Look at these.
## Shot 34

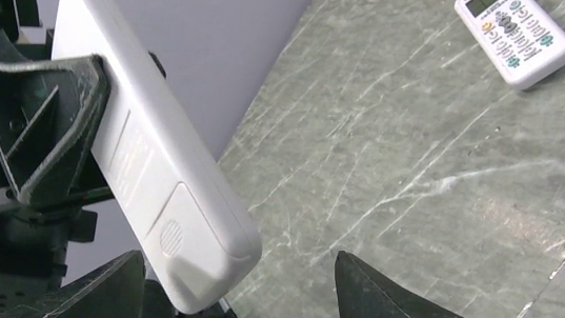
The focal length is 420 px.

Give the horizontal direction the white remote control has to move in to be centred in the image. Left.
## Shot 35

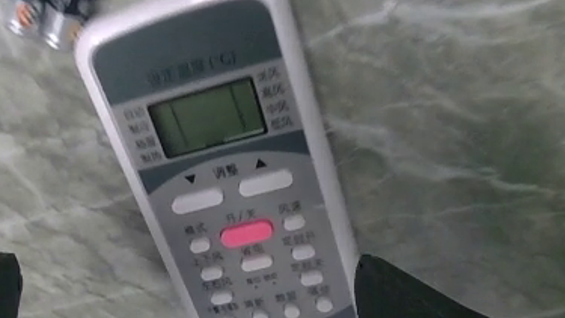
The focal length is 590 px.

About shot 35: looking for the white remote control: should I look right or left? Left.
